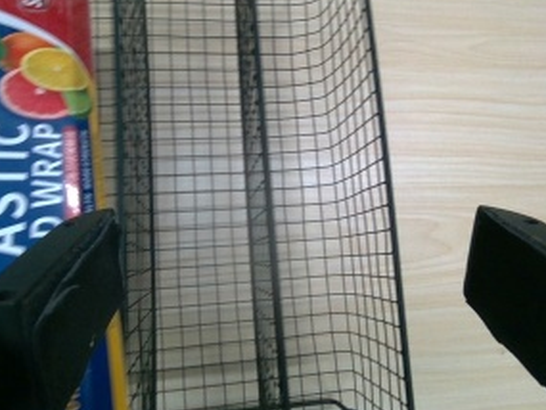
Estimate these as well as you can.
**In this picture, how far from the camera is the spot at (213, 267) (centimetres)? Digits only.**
31.7

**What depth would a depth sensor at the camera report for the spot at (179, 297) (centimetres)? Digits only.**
30.9

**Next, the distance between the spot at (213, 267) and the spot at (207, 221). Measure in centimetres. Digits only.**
3.6

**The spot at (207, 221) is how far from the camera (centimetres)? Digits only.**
32.0

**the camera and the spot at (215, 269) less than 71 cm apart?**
yes

